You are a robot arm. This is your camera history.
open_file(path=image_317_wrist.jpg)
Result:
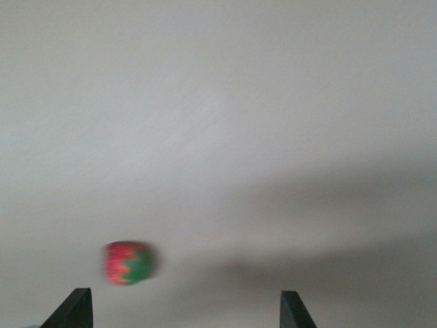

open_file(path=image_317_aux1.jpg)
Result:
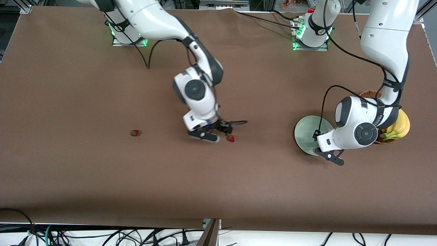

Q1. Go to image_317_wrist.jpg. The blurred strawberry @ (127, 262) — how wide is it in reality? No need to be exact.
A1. around 4 cm

